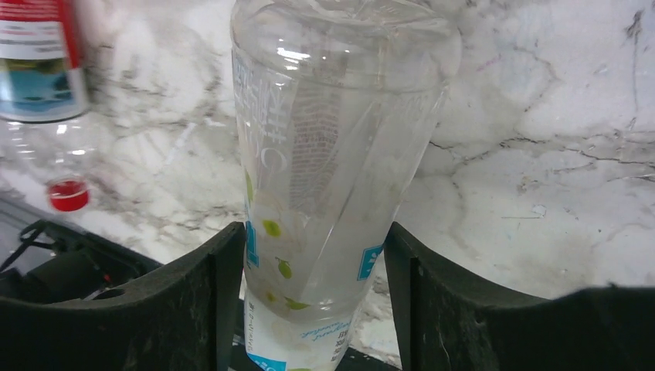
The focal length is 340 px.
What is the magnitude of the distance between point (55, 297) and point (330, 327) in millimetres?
384

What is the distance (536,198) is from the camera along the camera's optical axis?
0.541 feet

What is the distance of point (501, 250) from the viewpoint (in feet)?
0.606

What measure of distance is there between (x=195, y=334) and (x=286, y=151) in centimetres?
5.6

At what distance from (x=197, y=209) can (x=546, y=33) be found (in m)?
0.272

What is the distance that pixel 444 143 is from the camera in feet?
0.570

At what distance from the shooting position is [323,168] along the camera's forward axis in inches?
4.11

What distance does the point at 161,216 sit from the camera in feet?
1.060

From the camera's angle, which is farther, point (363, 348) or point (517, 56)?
point (363, 348)

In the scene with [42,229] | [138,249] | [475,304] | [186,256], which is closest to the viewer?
[475,304]

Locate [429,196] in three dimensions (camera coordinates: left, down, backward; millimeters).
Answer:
(-57, 5, -190)

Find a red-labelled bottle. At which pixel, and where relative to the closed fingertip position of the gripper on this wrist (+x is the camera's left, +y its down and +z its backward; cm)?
(39, 62), offset (19.8, -10.7, -8.4)

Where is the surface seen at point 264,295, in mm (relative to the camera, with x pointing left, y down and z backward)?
(27, 45, -139)

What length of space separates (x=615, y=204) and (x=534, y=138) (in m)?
0.047

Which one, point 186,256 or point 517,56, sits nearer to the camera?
point 186,256

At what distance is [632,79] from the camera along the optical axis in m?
0.130

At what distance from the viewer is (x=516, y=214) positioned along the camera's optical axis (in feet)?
0.567

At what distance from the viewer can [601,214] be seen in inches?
6.11
